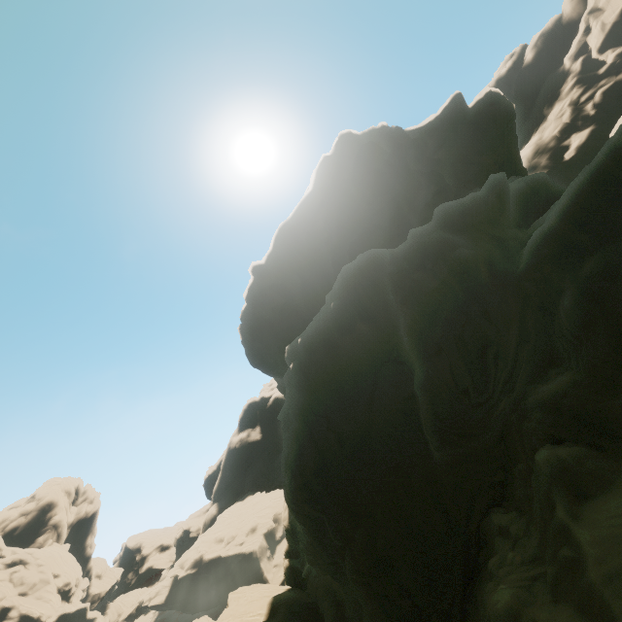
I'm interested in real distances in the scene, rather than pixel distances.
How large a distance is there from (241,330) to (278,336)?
8.34m

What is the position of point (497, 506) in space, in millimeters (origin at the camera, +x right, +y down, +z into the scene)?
(9809, 10321, 16391)

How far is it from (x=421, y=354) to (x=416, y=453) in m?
5.23

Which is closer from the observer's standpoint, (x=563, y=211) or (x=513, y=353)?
(x=563, y=211)

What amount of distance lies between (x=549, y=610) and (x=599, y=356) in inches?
336

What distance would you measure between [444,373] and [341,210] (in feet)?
81.8

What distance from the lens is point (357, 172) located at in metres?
36.1

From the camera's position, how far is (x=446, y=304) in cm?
1438

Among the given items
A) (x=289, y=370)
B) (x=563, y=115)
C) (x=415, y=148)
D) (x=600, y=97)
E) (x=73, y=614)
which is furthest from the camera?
(x=563, y=115)

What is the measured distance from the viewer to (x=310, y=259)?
1468 inches

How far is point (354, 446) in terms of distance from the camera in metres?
15.8

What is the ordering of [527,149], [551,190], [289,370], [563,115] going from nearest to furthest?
1. [289,370]
2. [551,190]
3. [563,115]
4. [527,149]

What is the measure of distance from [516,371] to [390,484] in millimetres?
8227

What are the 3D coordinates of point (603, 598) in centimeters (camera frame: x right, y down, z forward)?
(654, 643, 696)

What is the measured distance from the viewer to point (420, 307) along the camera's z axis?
47.7ft

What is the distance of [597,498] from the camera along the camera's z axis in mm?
9266

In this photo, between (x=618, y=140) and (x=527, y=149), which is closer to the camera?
(x=618, y=140)

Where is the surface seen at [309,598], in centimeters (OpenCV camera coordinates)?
(-12, 2371, 2567)

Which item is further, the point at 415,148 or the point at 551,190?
the point at 415,148

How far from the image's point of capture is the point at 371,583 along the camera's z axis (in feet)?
48.4

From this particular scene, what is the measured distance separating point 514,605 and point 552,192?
2720cm

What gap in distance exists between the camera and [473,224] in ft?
61.3

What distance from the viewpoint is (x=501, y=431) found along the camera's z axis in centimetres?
1502
